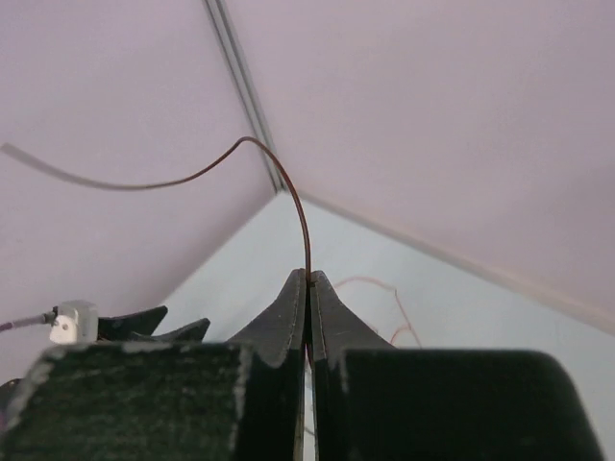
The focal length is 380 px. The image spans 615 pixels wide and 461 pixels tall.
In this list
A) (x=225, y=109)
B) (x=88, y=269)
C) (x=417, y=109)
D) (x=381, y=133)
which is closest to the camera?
(x=417, y=109)

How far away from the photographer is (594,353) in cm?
56.0

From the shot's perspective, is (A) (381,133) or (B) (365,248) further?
(B) (365,248)

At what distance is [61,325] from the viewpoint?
39.1 cm

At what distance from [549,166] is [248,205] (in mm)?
667

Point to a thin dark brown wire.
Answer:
[307, 241]

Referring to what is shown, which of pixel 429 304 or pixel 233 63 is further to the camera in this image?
pixel 233 63

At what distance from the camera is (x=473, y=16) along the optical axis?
0.426 metres

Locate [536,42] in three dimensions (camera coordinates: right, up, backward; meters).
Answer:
(0.244, 0.207, -0.403)

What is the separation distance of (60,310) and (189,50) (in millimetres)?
516

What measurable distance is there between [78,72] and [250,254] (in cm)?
44.7

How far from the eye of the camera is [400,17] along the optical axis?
482mm

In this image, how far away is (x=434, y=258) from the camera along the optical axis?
72.2 cm

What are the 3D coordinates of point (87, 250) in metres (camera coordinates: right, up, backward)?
(-0.419, -0.032, -0.697)

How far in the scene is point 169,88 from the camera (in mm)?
691

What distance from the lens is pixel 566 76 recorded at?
40.9 cm

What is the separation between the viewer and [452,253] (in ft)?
2.400

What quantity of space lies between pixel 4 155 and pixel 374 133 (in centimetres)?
57.8
